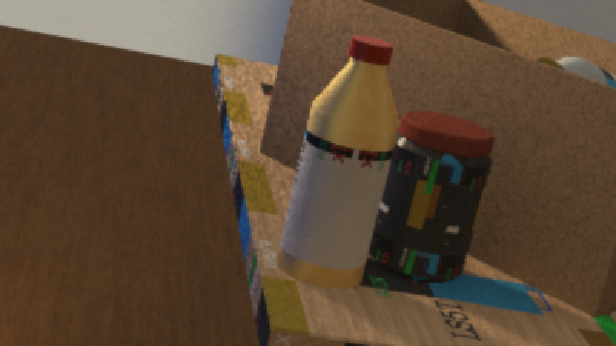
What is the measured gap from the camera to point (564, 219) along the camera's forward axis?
3.108 ft

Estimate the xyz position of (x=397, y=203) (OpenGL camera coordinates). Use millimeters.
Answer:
(67, -23, -912)

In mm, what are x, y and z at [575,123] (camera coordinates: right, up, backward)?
(205, 38, -936)

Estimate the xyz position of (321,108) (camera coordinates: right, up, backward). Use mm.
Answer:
(10, 45, -847)

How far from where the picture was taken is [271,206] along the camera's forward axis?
101.9cm

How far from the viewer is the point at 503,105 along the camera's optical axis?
980mm

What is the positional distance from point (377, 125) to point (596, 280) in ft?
0.74

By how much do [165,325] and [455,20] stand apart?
163.4 cm

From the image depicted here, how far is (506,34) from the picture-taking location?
4.181 feet

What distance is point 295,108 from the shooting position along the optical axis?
3.730ft

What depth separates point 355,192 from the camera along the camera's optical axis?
0.85 meters

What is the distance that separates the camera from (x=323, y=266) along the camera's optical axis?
86.3cm

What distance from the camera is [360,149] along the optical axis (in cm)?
84.0

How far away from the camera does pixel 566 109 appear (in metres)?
0.94
